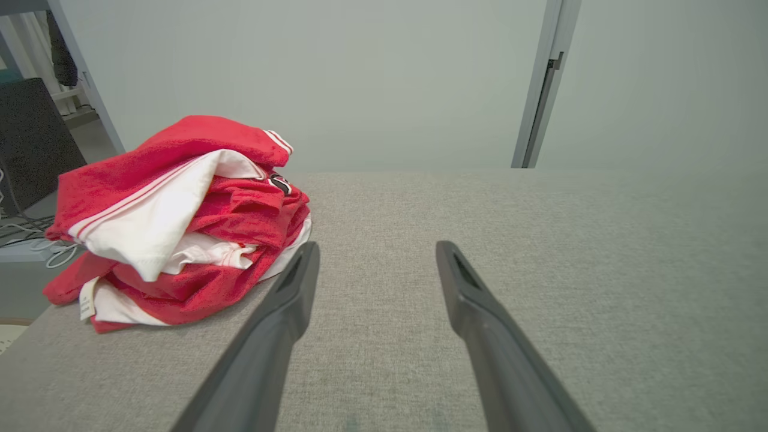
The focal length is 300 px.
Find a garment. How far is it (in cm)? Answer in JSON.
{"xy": [188, 191], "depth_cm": 20.4}
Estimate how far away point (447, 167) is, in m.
0.725
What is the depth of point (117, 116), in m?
0.647
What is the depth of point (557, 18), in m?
0.559
